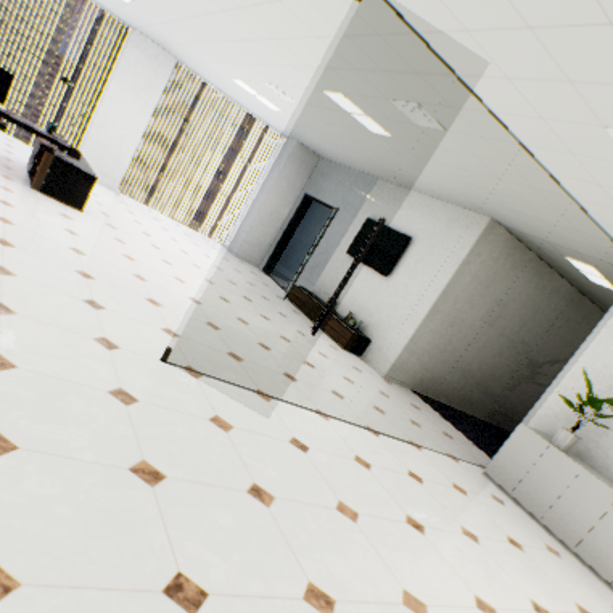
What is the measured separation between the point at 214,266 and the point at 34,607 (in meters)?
8.40

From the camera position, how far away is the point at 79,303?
13.7 ft

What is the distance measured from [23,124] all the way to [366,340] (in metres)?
6.13

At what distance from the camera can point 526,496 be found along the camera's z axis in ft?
19.4

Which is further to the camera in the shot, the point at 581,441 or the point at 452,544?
the point at 581,441

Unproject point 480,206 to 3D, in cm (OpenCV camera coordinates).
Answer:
(254, -142, 809)

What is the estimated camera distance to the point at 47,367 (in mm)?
2945

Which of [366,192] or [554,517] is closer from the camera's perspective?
[554,517]

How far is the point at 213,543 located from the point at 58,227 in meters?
4.92

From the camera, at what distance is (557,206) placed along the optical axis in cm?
596

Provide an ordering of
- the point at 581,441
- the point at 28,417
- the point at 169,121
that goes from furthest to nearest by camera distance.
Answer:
the point at 169,121
the point at 581,441
the point at 28,417

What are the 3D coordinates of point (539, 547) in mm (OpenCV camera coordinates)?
(2273, 2389, 5012)

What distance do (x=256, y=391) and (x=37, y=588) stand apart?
10.0 ft

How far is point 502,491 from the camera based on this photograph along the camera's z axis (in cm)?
616

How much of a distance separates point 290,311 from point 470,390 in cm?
374

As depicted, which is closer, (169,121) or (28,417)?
(28,417)

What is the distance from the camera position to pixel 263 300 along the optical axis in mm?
9226

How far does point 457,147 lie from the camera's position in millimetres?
5962

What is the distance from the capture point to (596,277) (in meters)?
8.19

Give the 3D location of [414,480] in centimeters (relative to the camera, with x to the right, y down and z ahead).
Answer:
(100, 165, 478)

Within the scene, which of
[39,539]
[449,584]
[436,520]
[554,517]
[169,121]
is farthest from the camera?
[169,121]

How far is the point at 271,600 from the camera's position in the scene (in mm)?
2170

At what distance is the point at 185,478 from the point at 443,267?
6.83 metres
